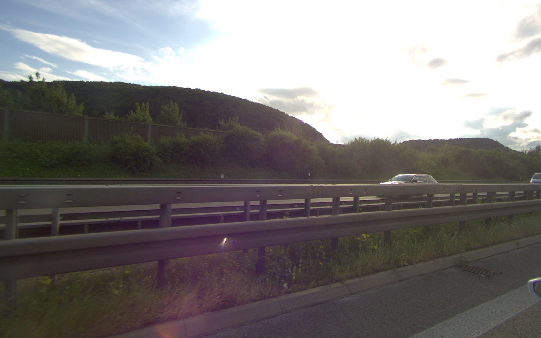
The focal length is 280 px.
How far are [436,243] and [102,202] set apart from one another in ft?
17.8

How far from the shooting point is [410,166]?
38.7 meters

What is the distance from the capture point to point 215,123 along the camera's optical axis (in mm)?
34094

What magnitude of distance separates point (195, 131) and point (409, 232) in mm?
25943

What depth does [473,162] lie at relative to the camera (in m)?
52.0

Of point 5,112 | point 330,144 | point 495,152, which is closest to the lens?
point 5,112

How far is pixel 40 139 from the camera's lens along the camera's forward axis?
21.6 m

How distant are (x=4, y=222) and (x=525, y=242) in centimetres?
947

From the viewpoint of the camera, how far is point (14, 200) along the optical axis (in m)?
2.42

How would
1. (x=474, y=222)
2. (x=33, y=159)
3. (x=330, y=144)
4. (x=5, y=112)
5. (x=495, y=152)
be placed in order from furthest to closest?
(x=495, y=152)
(x=330, y=144)
(x=5, y=112)
(x=33, y=159)
(x=474, y=222)

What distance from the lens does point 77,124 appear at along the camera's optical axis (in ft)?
76.7

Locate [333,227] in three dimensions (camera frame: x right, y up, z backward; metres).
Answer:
(0.90, -0.80, -4.08)

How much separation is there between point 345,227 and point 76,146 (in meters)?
22.1

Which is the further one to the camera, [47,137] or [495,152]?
[495,152]

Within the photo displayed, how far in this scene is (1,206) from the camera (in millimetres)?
2372

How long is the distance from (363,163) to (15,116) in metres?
35.3

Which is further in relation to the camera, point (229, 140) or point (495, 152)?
point (495, 152)

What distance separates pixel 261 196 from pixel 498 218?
7.61 metres

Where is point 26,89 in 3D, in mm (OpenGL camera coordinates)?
(-21159, 6723, -23803)

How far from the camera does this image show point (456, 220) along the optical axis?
6.58 m

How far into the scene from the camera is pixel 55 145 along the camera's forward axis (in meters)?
20.9

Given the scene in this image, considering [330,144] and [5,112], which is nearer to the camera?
[5,112]

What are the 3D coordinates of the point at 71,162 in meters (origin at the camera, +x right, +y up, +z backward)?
(-14.52, 0.56, -20.01)
